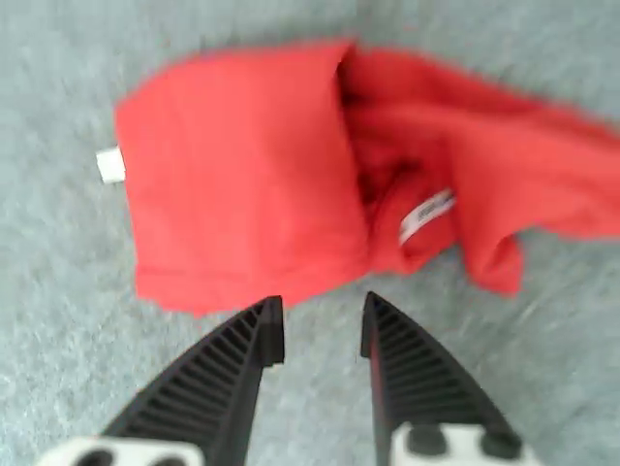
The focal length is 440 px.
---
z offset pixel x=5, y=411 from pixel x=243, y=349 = 175 millimeters
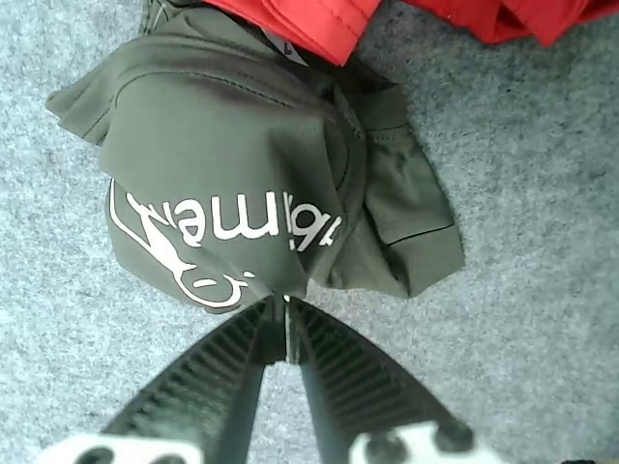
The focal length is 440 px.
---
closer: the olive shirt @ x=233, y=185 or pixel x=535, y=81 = The olive shirt @ x=233, y=185
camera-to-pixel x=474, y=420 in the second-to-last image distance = 81 millimeters
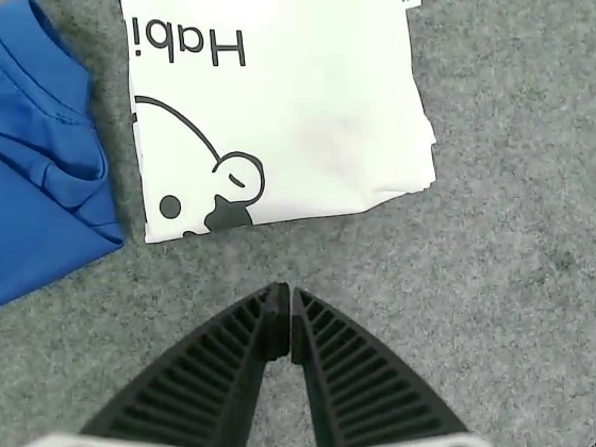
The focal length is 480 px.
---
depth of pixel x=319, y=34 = 247 millimeters
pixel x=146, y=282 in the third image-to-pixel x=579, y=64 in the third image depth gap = 49 millimeters
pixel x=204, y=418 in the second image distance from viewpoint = 79 millimeters
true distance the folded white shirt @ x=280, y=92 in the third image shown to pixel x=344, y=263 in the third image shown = 96 millimeters
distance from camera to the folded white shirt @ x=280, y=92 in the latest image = 245 millimeters
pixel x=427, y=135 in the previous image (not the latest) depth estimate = 202 millimeters
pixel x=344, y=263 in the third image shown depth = 258 millimeters
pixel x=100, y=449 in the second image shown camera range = 70 millimeters
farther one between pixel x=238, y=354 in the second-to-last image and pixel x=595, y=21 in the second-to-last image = Pixel x=595, y=21 in the second-to-last image
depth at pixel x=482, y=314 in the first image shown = 245 millimeters
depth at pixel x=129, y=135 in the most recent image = 244 millimeters
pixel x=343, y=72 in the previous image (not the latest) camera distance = 192 millimeters
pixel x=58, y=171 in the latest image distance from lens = 222 millimeters
